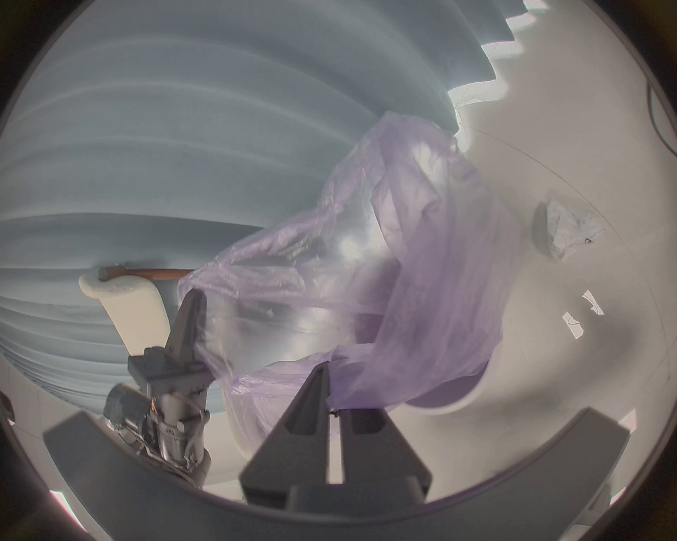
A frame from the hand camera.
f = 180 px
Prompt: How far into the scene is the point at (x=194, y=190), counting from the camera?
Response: Around 0.259 meters.

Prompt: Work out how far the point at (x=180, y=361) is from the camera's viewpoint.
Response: 0.126 meters or so.

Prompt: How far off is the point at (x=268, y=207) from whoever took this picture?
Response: Estimated at 0.350 meters.

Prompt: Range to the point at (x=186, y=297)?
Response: I'd say 0.135 meters.

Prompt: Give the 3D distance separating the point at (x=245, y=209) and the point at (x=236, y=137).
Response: I'd say 0.138 meters.

